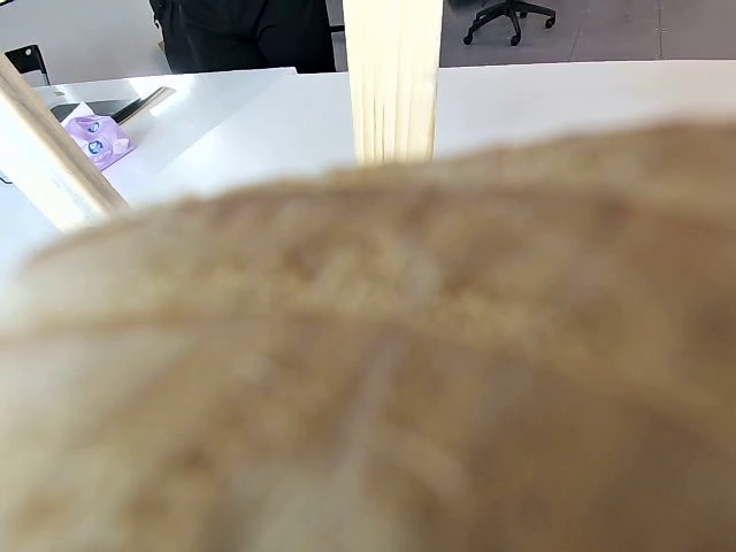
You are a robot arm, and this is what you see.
Distance of the surface at (113,152) from the lens? (in millimetres) Answer in a sentence.
Seen from the camera, the surface at (113,152) lies at a depth of 497mm.

From where the camera sits, does the surface at (185,405) lie nearer than the surface at (165,166)? Return a boolean.
True

Which of these is closer to the viewer: the surface at (582,381) or the surface at (240,120)? Answer in a sentence.
Of the two, the surface at (582,381) and the surface at (240,120), the one nearest the camera is the surface at (582,381).

I wonder if the surface at (454,352) is further away from the camera than the surface at (628,495). Return a boolean.
True

